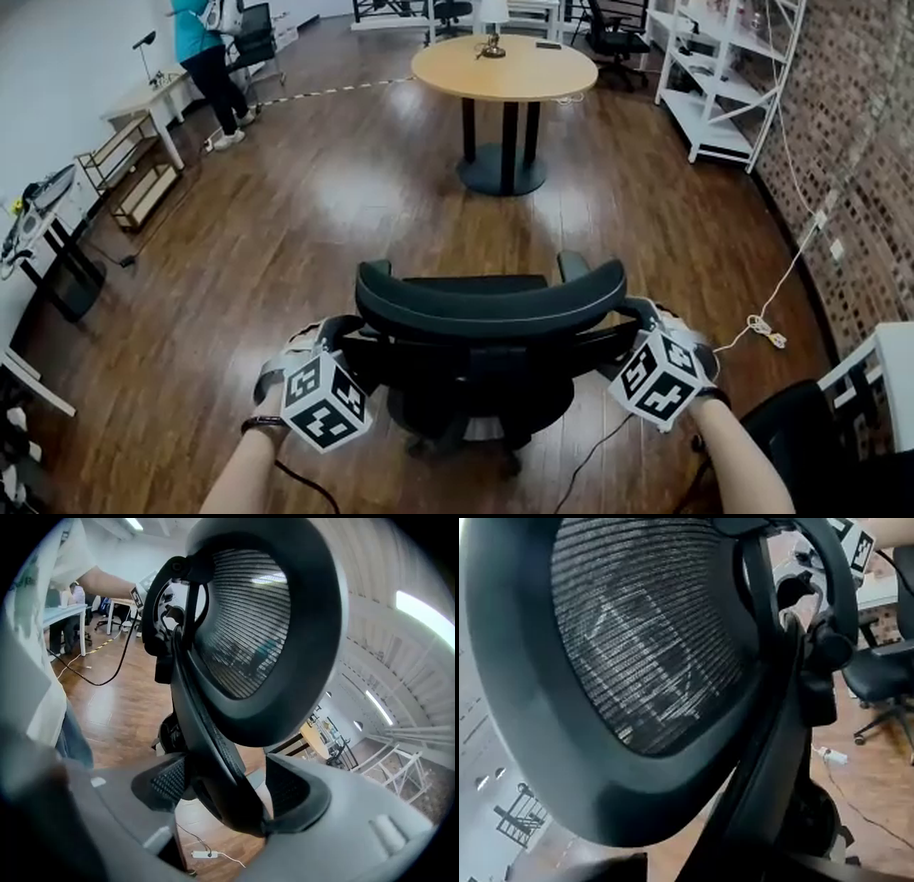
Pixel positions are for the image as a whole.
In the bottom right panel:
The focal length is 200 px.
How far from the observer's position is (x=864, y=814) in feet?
2.18

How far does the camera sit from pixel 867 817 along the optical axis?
0.64 meters

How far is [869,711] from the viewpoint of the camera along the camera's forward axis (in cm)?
114.9

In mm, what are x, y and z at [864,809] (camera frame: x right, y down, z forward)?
(903, 494, 680)

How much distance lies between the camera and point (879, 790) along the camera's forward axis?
69.9cm

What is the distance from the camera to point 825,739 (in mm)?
1223

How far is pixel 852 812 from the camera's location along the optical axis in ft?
2.34

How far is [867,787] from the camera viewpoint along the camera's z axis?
0.76 meters

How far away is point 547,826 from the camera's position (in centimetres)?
404.7

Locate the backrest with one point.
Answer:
(640, 620)

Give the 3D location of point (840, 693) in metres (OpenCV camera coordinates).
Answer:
(1.305, -0.121, 1.496)
